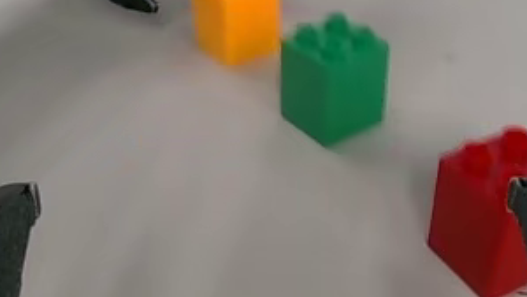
If a robot used the green cube at (334, 60)'s position as its estimate of where the red cube at (475, 232) is, which way would that estimate be off in the image, right or left? -> Left.
If you nudge a selection box from the red cube at (475, 232) to the orange-yellow cube at (238, 16) on this image using arrow keys, do you press right or left? -> Left.
If this photo were flipped top-to-bottom, which side of the green cube at (334, 60) would the orange-yellow cube at (238, 16) be on: right or left? -> Left.
Which of the red cube at (475, 232) or the orange-yellow cube at (238, 16) could a straight wire from the camera reach using the shorter length? -> The red cube.
A time-of-flight sensor at the camera times light round trips. Which gives the longer round trip: the red cube at (475, 232) or the orange-yellow cube at (238, 16)? -> The orange-yellow cube.
If this photo were flipped upside down, would the green cube at (334, 60) appear below the red cube at (475, 232)? -> Yes.
